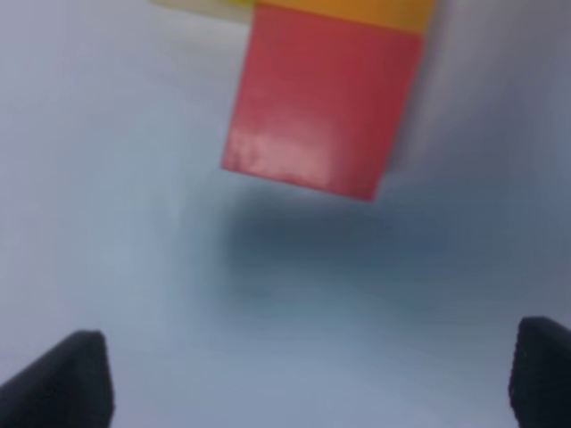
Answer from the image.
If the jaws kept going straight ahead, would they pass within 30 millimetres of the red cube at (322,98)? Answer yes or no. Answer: No.
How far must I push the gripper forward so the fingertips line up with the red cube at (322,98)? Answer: ~3.2 centimetres.
